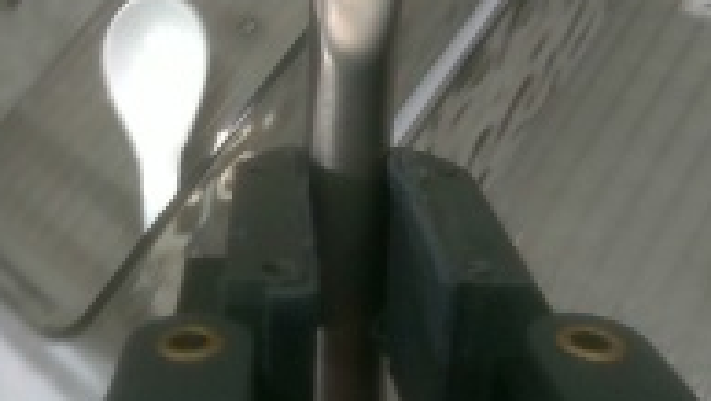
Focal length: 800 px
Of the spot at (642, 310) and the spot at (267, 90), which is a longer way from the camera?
The spot at (642, 310)
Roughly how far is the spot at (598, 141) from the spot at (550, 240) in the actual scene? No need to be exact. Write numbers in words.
Four centimetres
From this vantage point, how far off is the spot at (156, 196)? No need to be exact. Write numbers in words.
Twenty-eight centimetres
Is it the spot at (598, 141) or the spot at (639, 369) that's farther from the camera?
The spot at (598, 141)
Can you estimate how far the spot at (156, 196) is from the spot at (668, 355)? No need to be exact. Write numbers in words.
Seventeen centimetres
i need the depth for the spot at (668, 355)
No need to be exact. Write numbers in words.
Twenty-four centimetres
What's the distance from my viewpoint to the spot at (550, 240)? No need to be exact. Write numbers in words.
Twenty-six centimetres
